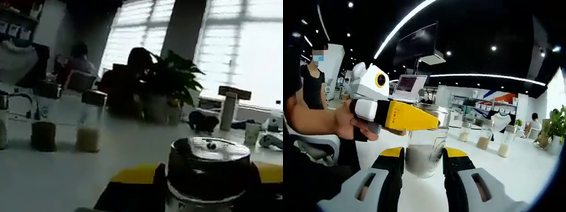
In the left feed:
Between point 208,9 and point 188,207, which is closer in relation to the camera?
point 188,207

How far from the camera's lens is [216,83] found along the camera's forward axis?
251.8 centimetres

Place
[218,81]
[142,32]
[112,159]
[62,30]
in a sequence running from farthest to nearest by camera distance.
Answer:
[62,30], [142,32], [218,81], [112,159]

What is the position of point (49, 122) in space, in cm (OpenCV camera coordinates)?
(-16.9, 3.4, 34.4)

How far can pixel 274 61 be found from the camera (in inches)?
77.62

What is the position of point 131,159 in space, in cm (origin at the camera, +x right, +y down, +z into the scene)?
(-2.6, 11.2, 42.8)

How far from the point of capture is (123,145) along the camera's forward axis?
52.0 centimetres

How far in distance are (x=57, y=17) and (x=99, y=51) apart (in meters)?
1.596

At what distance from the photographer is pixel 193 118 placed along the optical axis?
0.965 meters

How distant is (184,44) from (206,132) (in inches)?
86.95

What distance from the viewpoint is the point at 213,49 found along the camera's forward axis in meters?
2.579

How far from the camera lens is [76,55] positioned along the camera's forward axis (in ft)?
8.444

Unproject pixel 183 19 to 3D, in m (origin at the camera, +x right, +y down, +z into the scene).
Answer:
(0.597, -1.345, 2.920)

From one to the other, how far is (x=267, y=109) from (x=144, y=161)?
6.946 ft

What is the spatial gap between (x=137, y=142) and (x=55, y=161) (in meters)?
0.288

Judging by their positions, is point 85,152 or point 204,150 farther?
point 85,152

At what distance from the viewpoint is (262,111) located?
79.69 inches

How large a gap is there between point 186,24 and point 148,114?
91.45 inches

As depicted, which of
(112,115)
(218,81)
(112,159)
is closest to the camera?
(112,159)

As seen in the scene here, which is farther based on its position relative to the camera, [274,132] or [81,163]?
[274,132]

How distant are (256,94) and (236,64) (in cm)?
47.3

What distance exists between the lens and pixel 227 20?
2.444 meters

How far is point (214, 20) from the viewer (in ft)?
8.530
